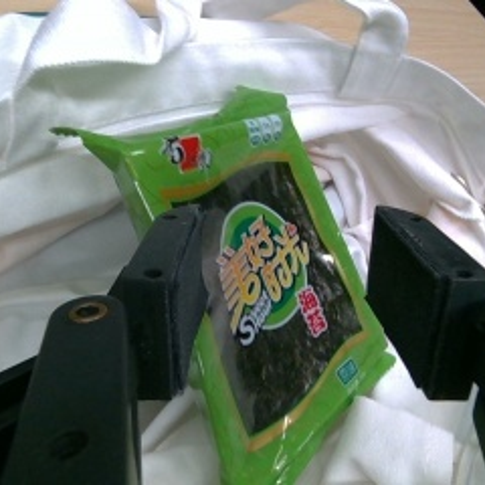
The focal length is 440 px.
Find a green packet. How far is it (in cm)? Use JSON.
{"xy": [289, 350], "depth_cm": 17.4}
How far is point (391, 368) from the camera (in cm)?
21.9
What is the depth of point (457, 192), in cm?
23.3
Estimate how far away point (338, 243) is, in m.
0.208
